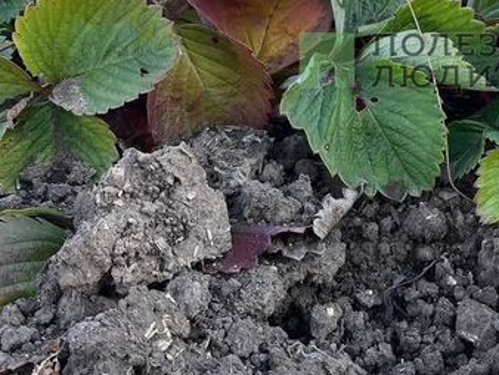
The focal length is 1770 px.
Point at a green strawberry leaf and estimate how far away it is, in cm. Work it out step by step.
Position in the image: (95, 47)
Edges: (14, 39), (176, 55)
Size in pixels = sqrt((176 - 14)**2 + (55 - 39)**2) = 163 px
Physical size ~ 6.6 cm
Depth = focal length * physical size / size in pixels = 1770 * 6.6 / 163 = 71.7 cm
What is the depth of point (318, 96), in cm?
69.1
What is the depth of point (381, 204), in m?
0.722
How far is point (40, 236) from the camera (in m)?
0.687
